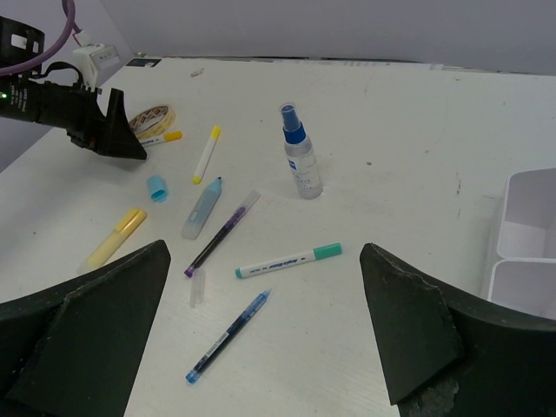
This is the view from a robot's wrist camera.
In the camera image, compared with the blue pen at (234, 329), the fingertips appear higher.
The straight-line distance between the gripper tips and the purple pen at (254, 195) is 315 millimeters.
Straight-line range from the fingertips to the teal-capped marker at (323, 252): 235 millimeters.
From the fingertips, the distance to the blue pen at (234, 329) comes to 228 millimeters.
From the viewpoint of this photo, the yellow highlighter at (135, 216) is 484 millimeters away.
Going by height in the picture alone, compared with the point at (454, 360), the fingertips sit higher.
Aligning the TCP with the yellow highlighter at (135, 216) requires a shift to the left.
